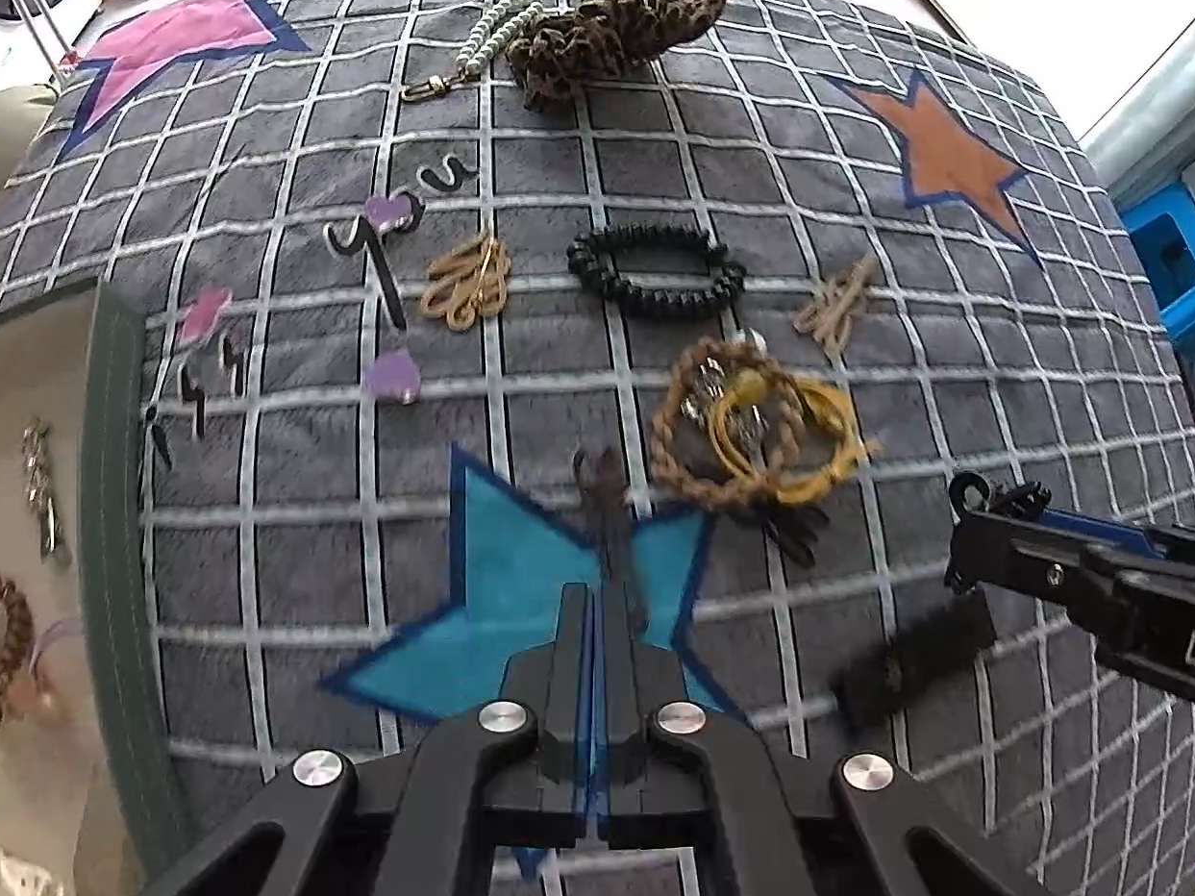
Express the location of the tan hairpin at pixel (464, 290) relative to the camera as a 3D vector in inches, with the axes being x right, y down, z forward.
(-1.9, -2.2, 8.0)

